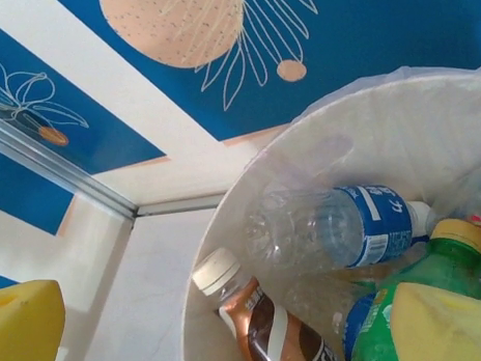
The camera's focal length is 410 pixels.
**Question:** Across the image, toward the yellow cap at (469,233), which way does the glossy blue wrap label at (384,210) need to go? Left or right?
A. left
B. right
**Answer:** B

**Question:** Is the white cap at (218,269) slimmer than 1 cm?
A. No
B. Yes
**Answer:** A

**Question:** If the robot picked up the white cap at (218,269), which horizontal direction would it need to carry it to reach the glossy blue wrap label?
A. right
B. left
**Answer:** A

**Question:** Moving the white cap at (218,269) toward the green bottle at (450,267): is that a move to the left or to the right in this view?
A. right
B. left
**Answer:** A

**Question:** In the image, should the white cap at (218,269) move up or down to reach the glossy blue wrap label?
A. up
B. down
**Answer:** A

